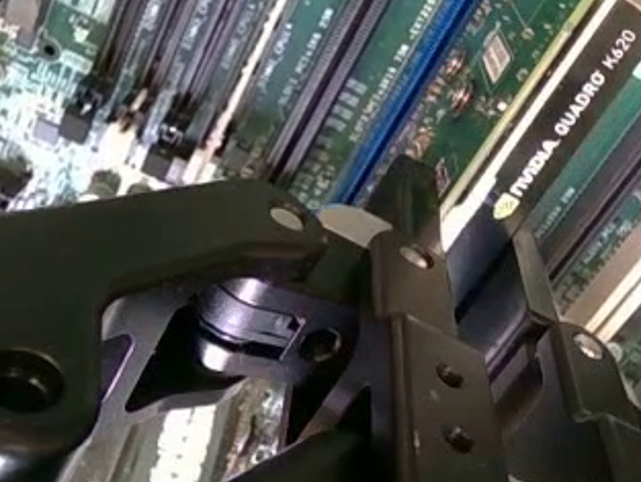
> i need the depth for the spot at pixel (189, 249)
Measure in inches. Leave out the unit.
3.7
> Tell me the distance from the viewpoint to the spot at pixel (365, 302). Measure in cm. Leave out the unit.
10.7
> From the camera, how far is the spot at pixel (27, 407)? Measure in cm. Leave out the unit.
7.1
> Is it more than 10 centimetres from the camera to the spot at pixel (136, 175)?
Yes.
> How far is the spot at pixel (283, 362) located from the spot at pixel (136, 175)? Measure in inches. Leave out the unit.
4.8
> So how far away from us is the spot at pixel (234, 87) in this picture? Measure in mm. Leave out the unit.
200
